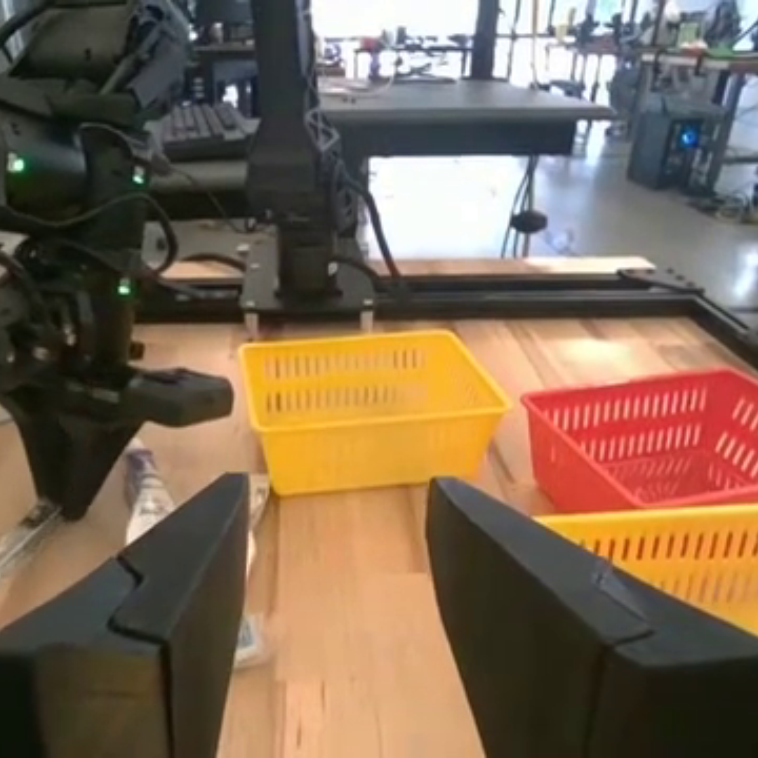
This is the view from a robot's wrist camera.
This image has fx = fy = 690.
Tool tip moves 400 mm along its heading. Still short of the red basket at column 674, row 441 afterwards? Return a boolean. False
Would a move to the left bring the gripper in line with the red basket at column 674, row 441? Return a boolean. False
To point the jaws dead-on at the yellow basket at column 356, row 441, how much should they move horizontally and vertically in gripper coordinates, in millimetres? right: 30, down: 114
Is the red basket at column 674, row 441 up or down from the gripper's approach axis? down
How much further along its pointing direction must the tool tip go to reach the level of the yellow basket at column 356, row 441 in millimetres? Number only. 262
